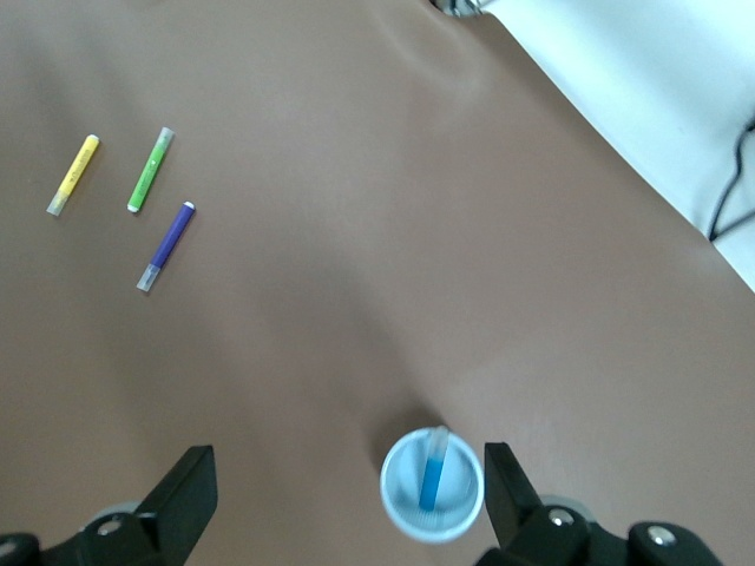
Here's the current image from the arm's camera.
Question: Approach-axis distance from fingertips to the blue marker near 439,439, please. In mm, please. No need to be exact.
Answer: That'd be 228 millimeters.

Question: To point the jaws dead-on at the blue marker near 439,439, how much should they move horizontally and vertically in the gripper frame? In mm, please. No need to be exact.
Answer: You'd move 65 millimeters to the right and 104 millimeters down.

